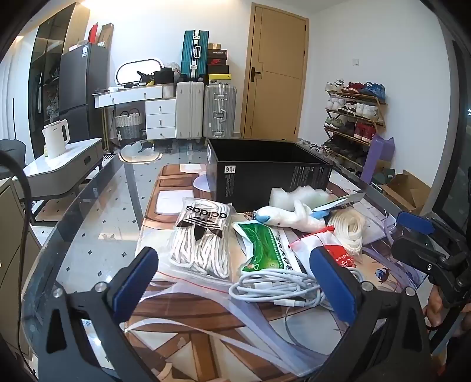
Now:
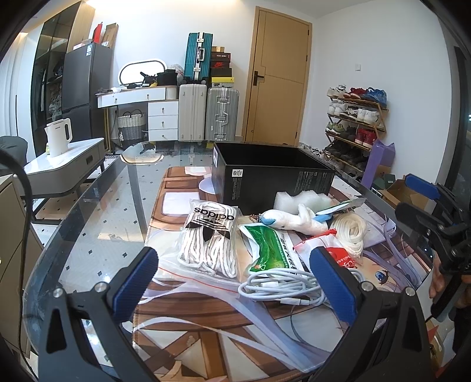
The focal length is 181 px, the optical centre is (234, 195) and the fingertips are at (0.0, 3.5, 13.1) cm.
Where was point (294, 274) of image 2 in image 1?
[288, 275]
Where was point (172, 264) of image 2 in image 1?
[163, 264]
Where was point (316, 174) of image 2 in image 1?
[313, 169]
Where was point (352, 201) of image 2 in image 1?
[351, 196]
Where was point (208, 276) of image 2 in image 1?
[199, 277]
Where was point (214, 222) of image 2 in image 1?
[206, 221]
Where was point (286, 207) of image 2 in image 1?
[281, 204]
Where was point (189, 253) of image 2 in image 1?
[179, 252]
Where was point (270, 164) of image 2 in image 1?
[266, 159]
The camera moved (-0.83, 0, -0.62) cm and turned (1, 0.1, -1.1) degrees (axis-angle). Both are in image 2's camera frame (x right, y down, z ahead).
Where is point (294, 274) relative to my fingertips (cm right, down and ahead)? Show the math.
Match in image 1: (288, 275)
Lens distortion: too large to triangulate
Depth: about 13.9 cm
Right of the camera: about 5.2 cm
Down from the camera: about 6.8 cm
From the fingertips = (right, down, depth) - fingertips = (5.2, 6.8, 13.9) - (0.0, 3.5, 13.1) = (5.2, 3.3, 0.8) cm
Between the fingers? no
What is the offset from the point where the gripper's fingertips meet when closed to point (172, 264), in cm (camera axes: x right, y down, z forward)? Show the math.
Match in image 1: (163, 264)
Lens distortion: too large to triangulate
Depth: about 15.0 cm
Right of the camera: about -5.7 cm
Down from the camera: about 6.3 cm
From the fingertips = (right, down, depth) - fingertips = (-5.7, 6.3, 15.0) - (0.0, 3.5, 13.1) = (-5.7, 2.8, 1.9) cm
Between the fingers? no
